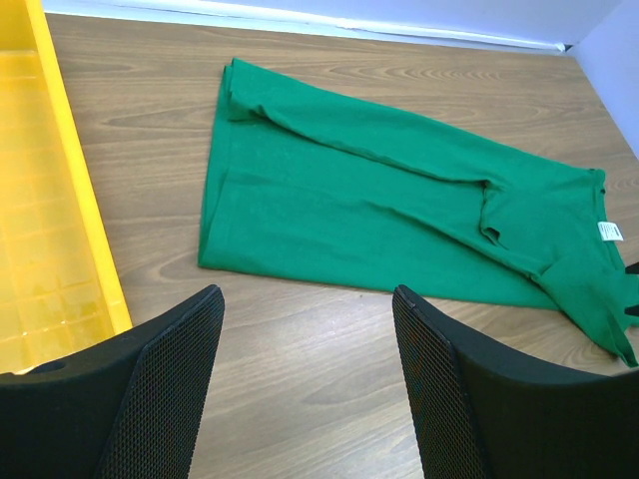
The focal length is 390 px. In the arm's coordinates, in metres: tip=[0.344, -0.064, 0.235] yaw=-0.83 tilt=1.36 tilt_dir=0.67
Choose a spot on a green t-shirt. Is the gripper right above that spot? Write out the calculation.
Green t-shirt: at (333, 189)
Going straight down, the gripper lands at: (230, 370)
Gap right in the image ≈ 0.096 m
Gap up in the image ≈ 0.205 m
Image right, in the arm's axes = (cos(yaw), sin(yaw)) = (cos(-0.83), sin(-0.83)) = (0.675, -0.738)
Image up, in the arm's axes = (-sin(yaw), cos(yaw)) = (0.738, 0.675)
Move = gap right × image right + gap up × image up = 0.096 × (0.675, -0.738) + 0.205 × (0.738, 0.675) = (0.216, 0.068) m
Goal = tip + move = (0.344, -0.064) + (0.216, 0.068) = (0.560, 0.004) m
Distance to move = √(0.216² + 0.068²) = 0.226 m
Lined up (within 0.02 m)? 0.226 ≥ 0.02, so no
